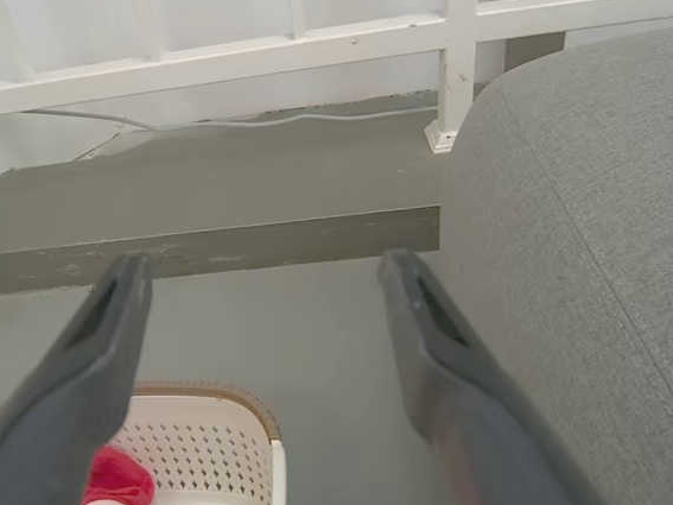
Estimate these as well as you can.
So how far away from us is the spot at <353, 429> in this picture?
611 mm
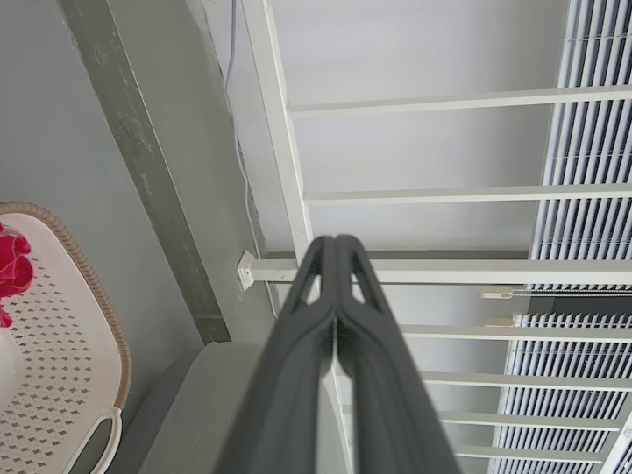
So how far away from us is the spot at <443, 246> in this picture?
1151 mm
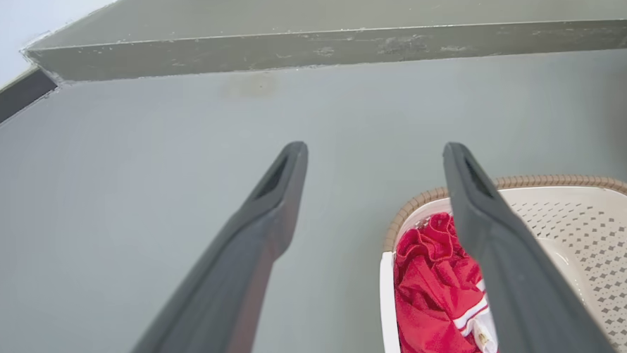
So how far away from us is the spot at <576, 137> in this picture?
478 mm
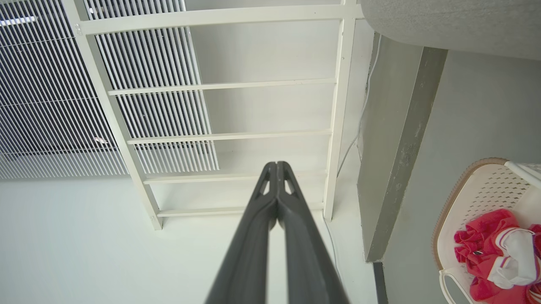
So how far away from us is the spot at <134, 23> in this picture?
639 mm
